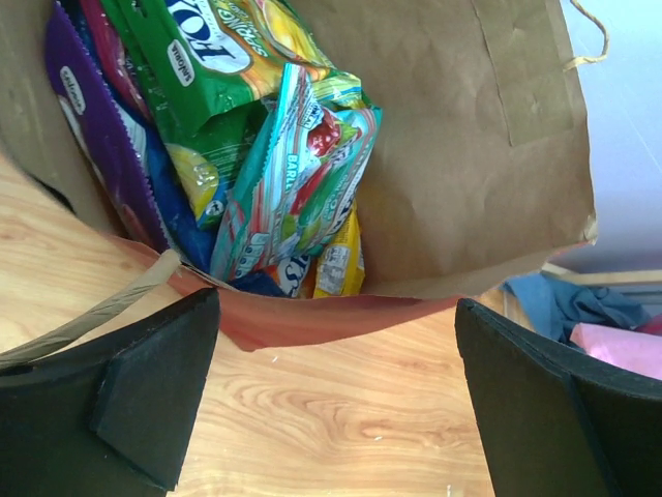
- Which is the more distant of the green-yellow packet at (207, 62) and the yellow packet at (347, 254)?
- The yellow packet.
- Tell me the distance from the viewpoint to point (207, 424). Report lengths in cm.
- 33.4 cm.
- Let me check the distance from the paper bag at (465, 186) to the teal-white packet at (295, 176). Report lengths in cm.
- 14.0 cm.
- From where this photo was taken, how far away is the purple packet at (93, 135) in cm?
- 20.0 cm.
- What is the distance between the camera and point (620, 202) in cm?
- 53.9 cm.
